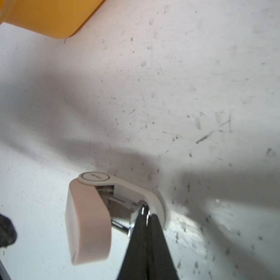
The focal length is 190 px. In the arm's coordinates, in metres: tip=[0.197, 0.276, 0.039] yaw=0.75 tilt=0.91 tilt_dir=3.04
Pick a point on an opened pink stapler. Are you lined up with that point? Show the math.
Opened pink stapler: at (87, 224)
Spot straight below the gripper: (173, 210)
Offset right in the picture: about -0.018 m
Offset up in the picture: about 0.001 m
Picture right, in the arm's axes = (cos(yaw), sin(yaw)) = (cos(0.75), sin(0.75)) = (0.732, 0.682)
Picture up, in the arm's axes = (-sin(yaw), cos(yaw)) = (-0.682, 0.732)
Move = offset right * picture right + offset up * picture up = -0.018 * (0.732, 0.682) + 0.001 * (-0.682, 0.732) = (-0.014, -0.012) m
Goal = tip + move = (0.197, 0.276) + (-0.014, -0.012) = (0.183, 0.264) m
Length of the move = sqrt((-0.014)^2 + (-0.012)^2) = 0.018 m
Lined up (within 0.02 m)? 0.018 < 0.02, so yes
